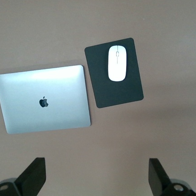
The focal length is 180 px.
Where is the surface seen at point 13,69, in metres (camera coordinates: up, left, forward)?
(0.095, 0.286, 0.614)

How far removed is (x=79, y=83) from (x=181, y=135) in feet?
1.33

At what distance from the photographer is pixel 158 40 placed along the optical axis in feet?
1.85

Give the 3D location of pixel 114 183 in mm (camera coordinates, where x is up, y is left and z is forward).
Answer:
(-328, -65, 660)

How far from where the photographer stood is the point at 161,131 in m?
0.61

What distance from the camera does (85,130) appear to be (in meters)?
0.63

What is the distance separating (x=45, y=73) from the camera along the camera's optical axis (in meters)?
0.60

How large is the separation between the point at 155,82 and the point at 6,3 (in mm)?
547

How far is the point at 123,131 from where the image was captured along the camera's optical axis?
2.044ft

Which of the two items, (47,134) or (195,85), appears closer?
(195,85)

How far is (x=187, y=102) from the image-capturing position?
590 millimetres

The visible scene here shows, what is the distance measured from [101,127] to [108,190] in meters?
0.26

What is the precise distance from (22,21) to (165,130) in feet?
1.99

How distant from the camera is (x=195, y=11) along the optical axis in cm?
54.2

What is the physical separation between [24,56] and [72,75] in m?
0.17

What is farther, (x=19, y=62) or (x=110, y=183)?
(x=110, y=183)

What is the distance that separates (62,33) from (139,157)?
50.8cm

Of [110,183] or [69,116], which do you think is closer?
[69,116]

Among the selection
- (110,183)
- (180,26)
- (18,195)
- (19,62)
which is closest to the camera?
(18,195)

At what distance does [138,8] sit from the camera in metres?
0.55

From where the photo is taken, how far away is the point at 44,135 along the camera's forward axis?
64.6 centimetres

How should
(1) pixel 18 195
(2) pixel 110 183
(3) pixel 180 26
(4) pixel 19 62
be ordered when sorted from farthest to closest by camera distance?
1. (2) pixel 110 183
2. (4) pixel 19 62
3. (3) pixel 180 26
4. (1) pixel 18 195

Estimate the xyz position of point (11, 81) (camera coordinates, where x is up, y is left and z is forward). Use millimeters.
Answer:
(56, 293, 613)
